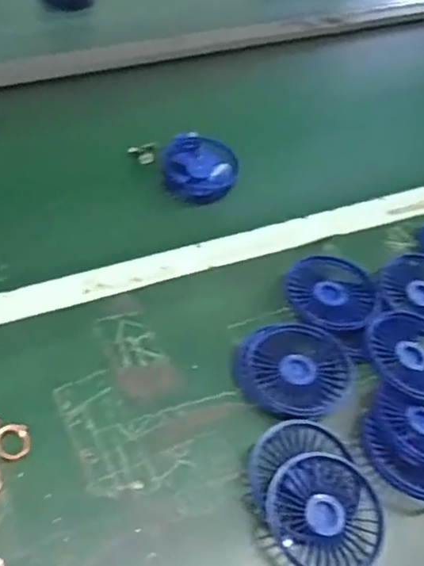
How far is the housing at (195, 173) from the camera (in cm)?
73.2
